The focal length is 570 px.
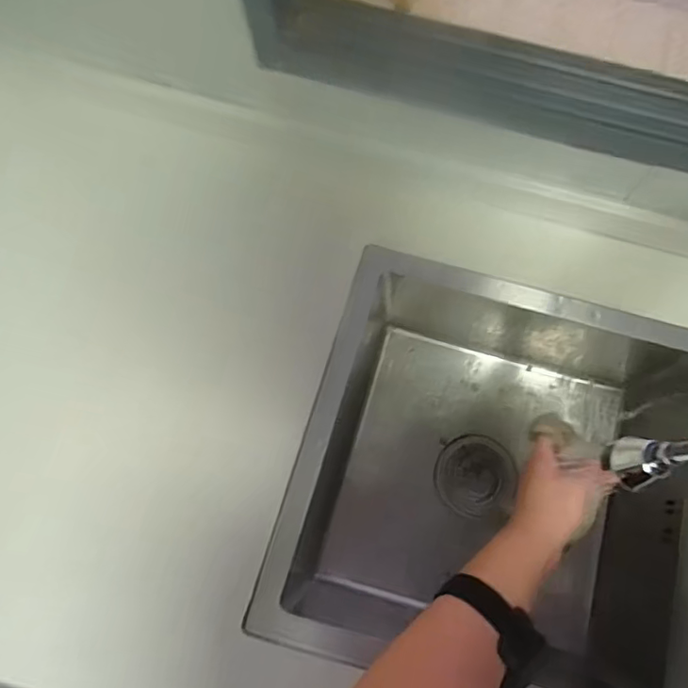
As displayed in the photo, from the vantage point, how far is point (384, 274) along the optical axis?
0.638 m

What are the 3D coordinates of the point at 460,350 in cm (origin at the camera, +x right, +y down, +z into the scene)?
(16.9, 0.9, 80.5)

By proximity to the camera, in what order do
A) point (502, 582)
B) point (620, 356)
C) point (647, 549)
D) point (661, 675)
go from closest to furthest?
point (502, 582) < point (661, 675) < point (647, 549) < point (620, 356)

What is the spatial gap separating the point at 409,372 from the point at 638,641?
406 mm

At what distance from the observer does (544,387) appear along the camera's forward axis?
78.6 cm

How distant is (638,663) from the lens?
1.819 ft

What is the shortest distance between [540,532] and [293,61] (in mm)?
492

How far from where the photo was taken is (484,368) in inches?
31.36

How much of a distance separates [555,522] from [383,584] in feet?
1.221

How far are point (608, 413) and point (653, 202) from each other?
322 millimetres

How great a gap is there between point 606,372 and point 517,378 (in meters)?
0.120

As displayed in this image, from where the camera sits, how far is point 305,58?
0.565 m

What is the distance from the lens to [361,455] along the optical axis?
2.591 ft

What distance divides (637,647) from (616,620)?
0.137 ft

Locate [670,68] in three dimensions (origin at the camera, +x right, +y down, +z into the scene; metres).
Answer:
(0.327, -0.276, 0.525)

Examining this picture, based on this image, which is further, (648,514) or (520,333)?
(520,333)

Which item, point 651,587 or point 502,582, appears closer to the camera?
point 502,582

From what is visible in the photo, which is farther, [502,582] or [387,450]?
[387,450]

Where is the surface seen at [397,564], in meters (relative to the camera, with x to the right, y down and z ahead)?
(0.074, 0.290, 0.767)

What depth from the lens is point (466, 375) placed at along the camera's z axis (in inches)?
31.28

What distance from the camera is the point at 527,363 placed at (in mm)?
798

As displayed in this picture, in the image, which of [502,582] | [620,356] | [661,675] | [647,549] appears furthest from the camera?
[620,356]

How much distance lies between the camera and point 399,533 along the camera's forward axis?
776mm
